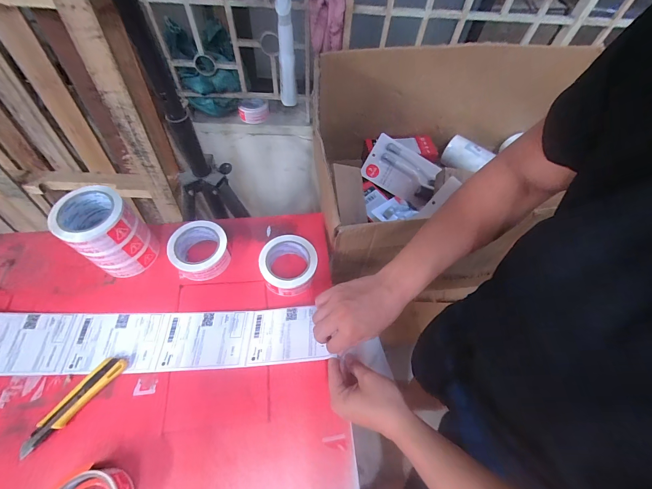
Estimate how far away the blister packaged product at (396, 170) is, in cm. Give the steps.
Edge pixels: (369, 152), (434, 192)
Physical size across the view ≈ 24.1 cm
Size in pixels = sqrt((434 - 369)^2 + (192 - 152)^2) = 76 px
Focal length ≈ 300 px
Depth = focal length * physical size / size in pixels = 300 * 24.1 / 76 = 95.1 cm
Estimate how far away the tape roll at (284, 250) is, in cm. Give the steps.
Edge pixels: (287, 234), (287, 296)
Physical size across the view ≈ 11.7 cm
Size in pixels = 296 - 234 = 62 px
Depth = focal length * physical size / size in pixels = 300 * 11.7 / 62 = 56.6 cm
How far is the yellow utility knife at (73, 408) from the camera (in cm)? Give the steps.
Edge pixels: (19, 455), (125, 358)
Physical size across the view ≈ 22.4 cm
Size in pixels = sqrt((125 - 19)^2 + (455 - 358)^2) = 144 px
Depth = focal length * physical size / size in pixels = 300 * 22.4 / 144 = 46.7 cm
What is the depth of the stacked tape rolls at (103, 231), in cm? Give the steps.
Edge pixels: (62, 197), (154, 262)
Physical size across the view ≈ 20.0 cm
Size in pixels = sqrt((154 - 62)^2 + (262 - 197)^2) = 113 px
Depth = focal length * physical size / size in pixels = 300 * 20.0 / 113 = 53.1 cm
